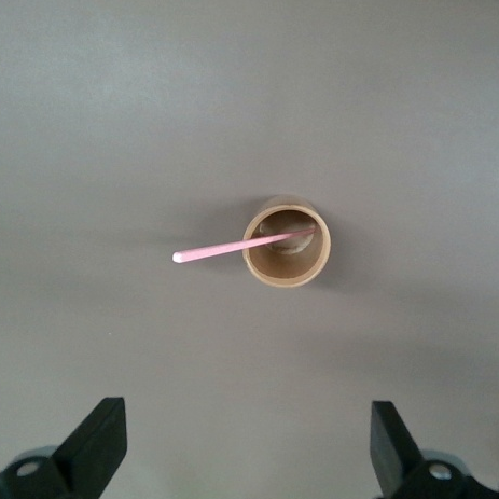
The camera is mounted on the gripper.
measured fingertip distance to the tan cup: 32 cm
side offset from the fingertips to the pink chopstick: left by 6 cm
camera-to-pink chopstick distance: 32 cm
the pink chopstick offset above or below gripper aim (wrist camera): up by 4 cm
